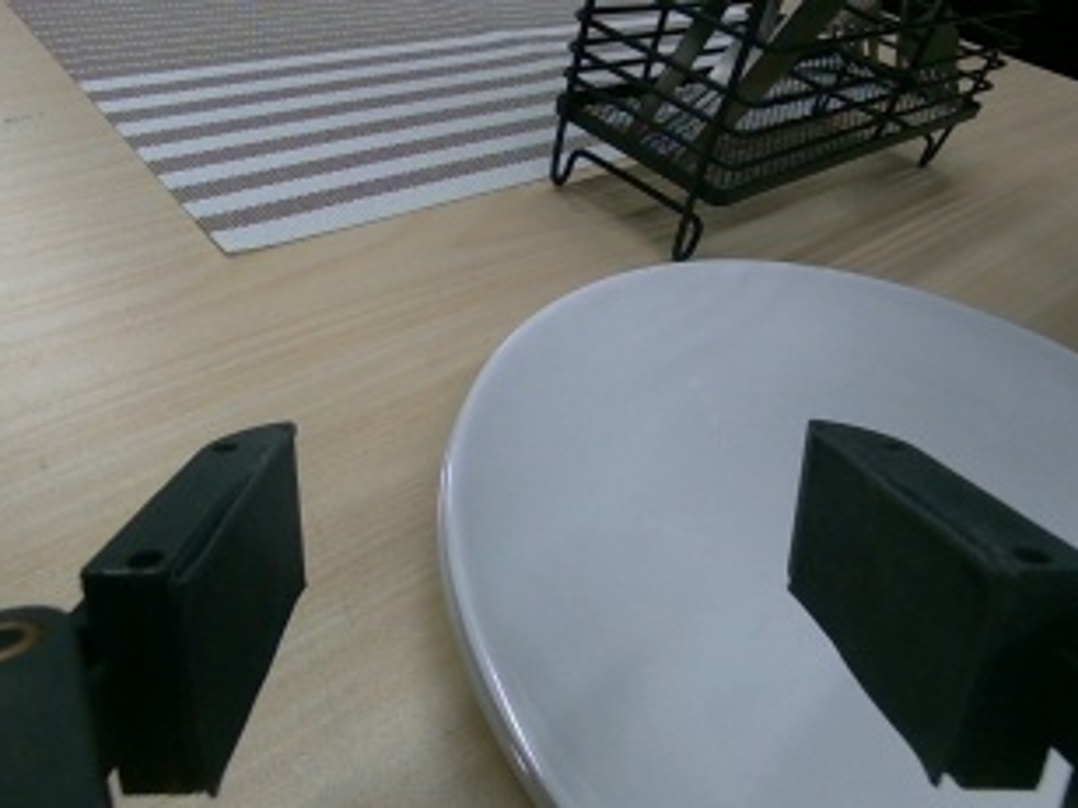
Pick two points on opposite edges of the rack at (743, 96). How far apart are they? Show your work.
Actual span ≈ 17.5 cm
Edge pixels: (558, 129), (950, 129)
Span in pixels = 950 - 558 = 392 px
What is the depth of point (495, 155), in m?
0.314
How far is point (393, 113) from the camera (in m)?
0.331
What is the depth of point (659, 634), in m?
0.156
